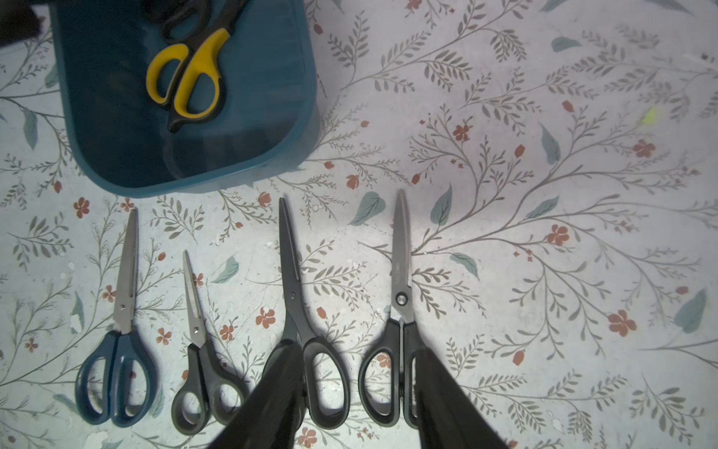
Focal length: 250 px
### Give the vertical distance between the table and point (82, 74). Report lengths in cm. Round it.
5 centimetres

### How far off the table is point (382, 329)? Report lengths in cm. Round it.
0 centimetres

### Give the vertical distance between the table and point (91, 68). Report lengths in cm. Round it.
4 centimetres

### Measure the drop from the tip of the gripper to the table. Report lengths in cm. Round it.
11 centimetres

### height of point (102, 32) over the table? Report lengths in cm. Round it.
3 centimetres

